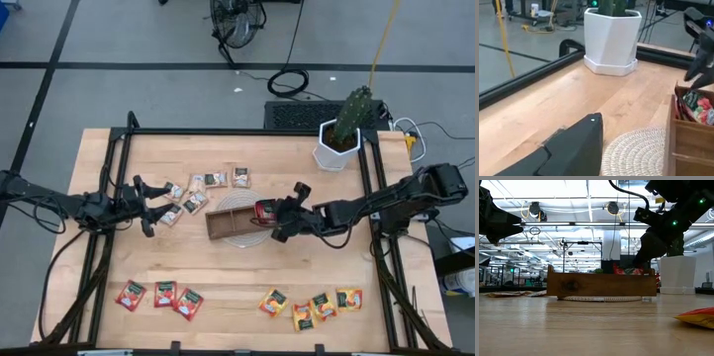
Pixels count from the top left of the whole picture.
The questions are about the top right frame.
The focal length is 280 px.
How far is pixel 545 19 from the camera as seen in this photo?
4.586 meters

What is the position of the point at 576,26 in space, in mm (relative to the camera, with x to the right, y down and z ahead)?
(-329, -1032, 4632)

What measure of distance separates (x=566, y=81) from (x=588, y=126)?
1.654ft

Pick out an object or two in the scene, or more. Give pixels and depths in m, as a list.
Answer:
- red sachets [699,109]: 0.376 m
- tray [700,162]: 0.281 m

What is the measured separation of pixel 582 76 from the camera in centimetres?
62.2

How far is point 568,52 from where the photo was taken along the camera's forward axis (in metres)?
0.769

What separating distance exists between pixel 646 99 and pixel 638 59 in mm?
242

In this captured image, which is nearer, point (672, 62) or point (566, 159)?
point (566, 159)

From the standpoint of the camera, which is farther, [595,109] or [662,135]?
[595,109]

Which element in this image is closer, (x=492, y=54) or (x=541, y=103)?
(x=541, y=103)

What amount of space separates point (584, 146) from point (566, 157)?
0.036 ft

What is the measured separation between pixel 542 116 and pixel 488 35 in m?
3.700

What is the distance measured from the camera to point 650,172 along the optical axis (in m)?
0.345

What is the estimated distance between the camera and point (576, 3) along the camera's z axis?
4698mm

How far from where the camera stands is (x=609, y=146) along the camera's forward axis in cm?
39.4

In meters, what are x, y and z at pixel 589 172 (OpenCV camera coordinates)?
(-0.002, 0.026, 0.088)

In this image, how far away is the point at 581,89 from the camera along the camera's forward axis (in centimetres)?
56.2

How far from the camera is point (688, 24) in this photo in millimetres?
440
